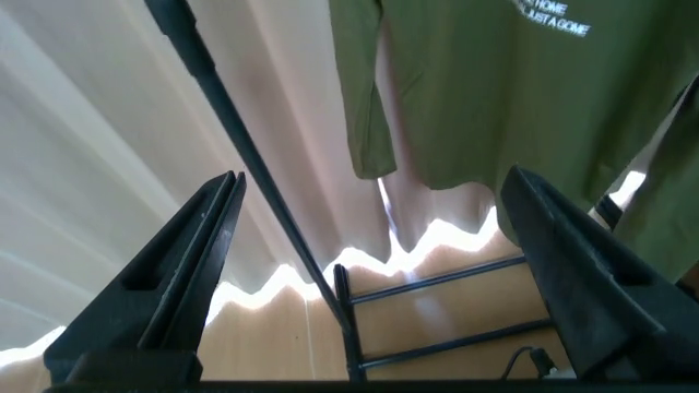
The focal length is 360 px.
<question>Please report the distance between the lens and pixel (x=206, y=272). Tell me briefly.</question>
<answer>About 4.8 in.</answer>
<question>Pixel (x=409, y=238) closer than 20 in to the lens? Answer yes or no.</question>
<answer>no</answer>
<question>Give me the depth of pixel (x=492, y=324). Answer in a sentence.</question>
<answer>It's about 33.3 in away.</answer>
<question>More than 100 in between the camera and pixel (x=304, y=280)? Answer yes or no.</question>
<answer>no</answer>
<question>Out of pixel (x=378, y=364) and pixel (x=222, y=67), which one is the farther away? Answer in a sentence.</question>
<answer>That would be pixel (x=378, y=364).</answer>
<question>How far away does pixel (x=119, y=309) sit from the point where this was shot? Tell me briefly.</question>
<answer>3.8 in, roughly.</answer>
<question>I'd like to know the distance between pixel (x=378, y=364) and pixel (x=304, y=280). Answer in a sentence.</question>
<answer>They're about 12.2 in apart.</answer>
